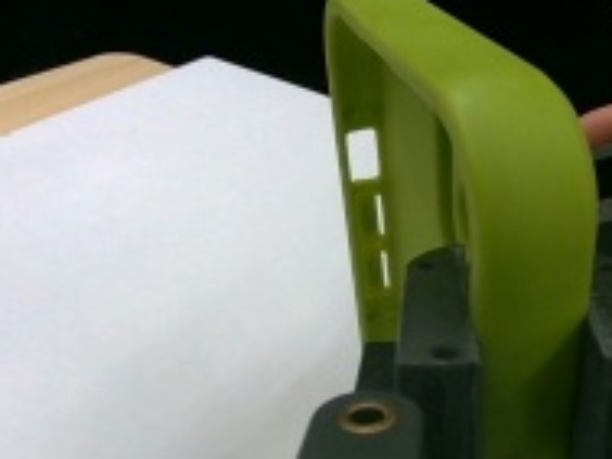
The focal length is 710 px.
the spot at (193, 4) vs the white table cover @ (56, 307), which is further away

The spot at (193, 4).

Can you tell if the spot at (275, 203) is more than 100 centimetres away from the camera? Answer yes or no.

No.

